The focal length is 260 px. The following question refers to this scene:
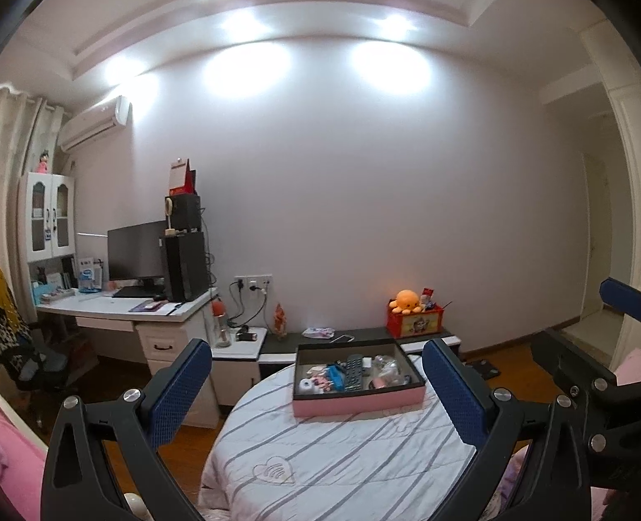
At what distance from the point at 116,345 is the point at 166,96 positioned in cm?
207.3

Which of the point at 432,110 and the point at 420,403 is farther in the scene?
the point at 432,110

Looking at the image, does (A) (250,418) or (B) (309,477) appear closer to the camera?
(B) (309,477)

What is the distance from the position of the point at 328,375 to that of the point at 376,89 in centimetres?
173.9

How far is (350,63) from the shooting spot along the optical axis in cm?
141.3

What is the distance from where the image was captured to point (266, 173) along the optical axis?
4.888ft

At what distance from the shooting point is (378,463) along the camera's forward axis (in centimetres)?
31.4

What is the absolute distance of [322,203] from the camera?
1.53 meters

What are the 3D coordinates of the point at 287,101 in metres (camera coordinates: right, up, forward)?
(-0.206, 1.045, 1.433)

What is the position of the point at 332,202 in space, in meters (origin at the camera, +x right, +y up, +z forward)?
(0.075, 0.353, 1.536)

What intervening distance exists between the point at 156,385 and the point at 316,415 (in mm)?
475

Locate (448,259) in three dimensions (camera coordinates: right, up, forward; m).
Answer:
(0.893, 0.014, 1.629)

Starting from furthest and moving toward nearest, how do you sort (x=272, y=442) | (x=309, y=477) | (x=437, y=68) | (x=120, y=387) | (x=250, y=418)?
(x=437, y=68), (x=120, y=387), (x=250, y=418), (x=272, y=442), (x=309, y=477)

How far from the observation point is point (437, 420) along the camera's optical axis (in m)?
0.39

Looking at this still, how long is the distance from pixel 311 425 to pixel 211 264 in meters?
1.34

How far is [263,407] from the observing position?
0.48 meters

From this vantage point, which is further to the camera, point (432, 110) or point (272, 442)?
point (432, 110)

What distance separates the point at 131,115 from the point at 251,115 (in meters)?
1.07

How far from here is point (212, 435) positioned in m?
1.09

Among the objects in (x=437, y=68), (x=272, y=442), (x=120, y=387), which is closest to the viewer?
(x=272, y=442)

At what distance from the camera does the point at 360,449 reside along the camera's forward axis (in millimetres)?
352

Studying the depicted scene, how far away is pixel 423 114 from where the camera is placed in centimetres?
149.0

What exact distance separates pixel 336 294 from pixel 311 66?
1.59 m
